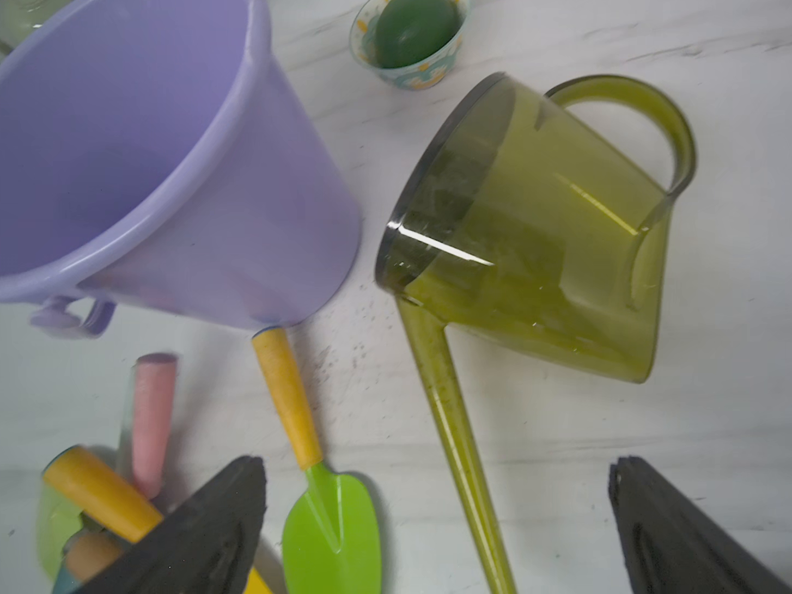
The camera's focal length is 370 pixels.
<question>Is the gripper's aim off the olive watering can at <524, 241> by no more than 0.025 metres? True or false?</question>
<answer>false</answer>
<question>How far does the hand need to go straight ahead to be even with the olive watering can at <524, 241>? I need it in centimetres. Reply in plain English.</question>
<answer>The forward offset of the olive watering can at <524, 241> from the gripper's fingertips along the gripper's axis is 12.4 centimetres.</answer>
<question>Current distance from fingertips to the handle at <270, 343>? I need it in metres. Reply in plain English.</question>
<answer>The handle at <270, 343> is located 0.227 metres from the end effector's fingertips.</answer>
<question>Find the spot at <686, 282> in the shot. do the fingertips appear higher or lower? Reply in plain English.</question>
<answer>In the shot, the fingertips appear lower than the spot at <686, 282>.</answer>
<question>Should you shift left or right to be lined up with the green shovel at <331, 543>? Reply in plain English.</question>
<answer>Compared with the jaws, the green shovel at <331, 543> is off to the left.</answer>
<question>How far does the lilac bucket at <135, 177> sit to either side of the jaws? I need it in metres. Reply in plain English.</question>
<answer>In the left-right direction, the lilac bucket at <135, 177> is displaced from the claw by 0.254 metres to the left.</answer>
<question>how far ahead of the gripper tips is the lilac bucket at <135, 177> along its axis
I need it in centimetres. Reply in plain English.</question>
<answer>The axial distance from the jaws to the lilac bucket at <135, 177> is 23.8 centimetres.</answer>
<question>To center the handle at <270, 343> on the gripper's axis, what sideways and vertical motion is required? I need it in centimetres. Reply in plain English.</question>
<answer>In the end effector's frame, pointing the fingers straight at the handle at <270, 343> calls for a shift of 13.1 centimetres to the left and 8.6 centimetres down.</answer>
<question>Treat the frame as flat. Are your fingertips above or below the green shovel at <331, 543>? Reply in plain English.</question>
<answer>In the frame, the fingertips are above the green shovel at <331, 543>.</answer>
